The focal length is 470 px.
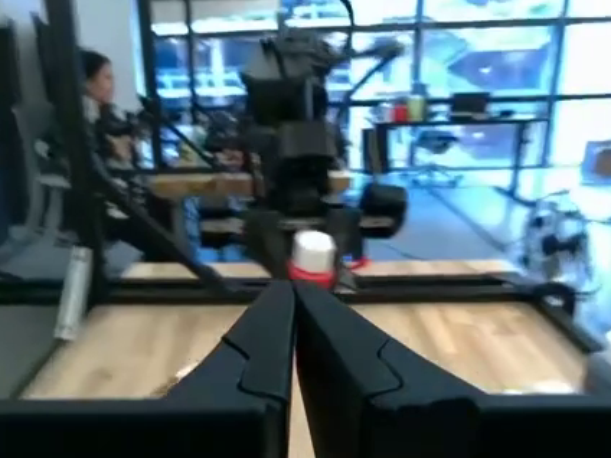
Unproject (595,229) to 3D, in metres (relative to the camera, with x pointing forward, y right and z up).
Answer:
(3.776, 2.196, -0.003)

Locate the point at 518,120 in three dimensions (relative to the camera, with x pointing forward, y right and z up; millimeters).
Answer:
(4363, 1886, 977)

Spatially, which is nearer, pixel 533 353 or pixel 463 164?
pixel 533 353

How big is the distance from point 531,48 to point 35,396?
4848mm

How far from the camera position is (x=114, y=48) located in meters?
3.50

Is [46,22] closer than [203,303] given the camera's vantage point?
Yes

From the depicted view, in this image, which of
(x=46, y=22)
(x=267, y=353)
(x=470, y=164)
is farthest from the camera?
(x=470, y=164)

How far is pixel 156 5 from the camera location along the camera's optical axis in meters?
3.35

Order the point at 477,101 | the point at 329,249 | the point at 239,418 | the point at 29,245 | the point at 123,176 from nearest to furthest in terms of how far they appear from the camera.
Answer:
the point at 239,418
the point at 329,249
the point at 123,176
the point at 29,245
the point at 477,101

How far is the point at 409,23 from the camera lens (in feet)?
14.02

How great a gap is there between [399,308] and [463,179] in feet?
13.95

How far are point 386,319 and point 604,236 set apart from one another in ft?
11.46

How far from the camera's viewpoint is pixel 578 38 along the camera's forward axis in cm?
433.5

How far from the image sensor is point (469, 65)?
4.41 meters

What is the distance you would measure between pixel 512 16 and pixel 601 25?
0.76m

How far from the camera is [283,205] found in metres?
0.41

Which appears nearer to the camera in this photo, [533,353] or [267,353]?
[267,353]

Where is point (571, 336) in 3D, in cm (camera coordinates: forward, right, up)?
(69.5, 37.1, -15.1)

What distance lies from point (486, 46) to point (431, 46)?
0.49 m

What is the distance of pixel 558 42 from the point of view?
14.238 ft

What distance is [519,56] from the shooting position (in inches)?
172.82

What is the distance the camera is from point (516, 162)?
467.5cm

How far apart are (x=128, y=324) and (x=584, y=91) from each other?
15.981 feet
